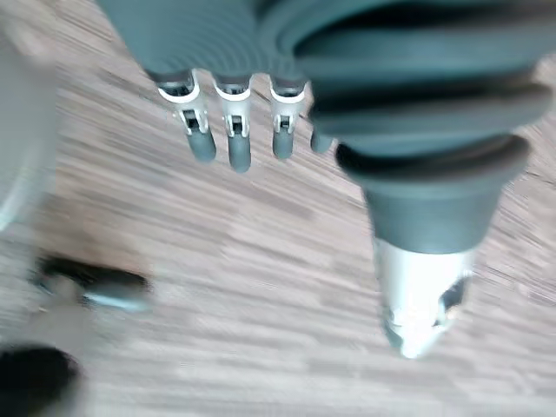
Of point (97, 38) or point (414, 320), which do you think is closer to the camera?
point (414, 320)

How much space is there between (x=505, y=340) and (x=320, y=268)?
36.19 inches

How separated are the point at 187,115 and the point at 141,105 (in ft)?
1.68

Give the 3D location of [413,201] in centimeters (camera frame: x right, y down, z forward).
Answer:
(4.1, -0.5, 8.4)

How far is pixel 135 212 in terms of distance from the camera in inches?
21.96

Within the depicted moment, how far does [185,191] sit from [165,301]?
25.2 centimetres

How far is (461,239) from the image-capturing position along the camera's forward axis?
103 millimetres

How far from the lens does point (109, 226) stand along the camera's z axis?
21.40 inches

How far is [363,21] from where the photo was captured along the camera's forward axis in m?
0.05

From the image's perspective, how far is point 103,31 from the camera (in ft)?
1.71

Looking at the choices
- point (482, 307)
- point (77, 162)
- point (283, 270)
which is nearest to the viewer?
point (77, 162)

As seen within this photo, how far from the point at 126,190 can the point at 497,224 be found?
1240mm

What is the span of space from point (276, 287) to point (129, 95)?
0.55 m

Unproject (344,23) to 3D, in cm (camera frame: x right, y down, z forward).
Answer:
(1.1, -3.6, 4.9)

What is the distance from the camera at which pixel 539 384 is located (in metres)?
1.18

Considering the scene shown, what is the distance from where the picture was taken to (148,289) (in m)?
0.58

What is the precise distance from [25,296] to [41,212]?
166 mm

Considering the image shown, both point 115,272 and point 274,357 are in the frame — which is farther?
point 274,357

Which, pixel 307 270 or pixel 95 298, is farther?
pixel 307 270

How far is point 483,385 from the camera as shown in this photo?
101.2 centimetres

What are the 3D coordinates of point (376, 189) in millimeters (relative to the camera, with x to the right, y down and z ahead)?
(30, -9, 85)

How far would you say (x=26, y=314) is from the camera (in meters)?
0.51

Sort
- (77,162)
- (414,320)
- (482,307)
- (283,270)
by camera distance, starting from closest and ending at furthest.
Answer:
1. (414,320)
2. (77,162)
3. (283,270)
4. (482,307)
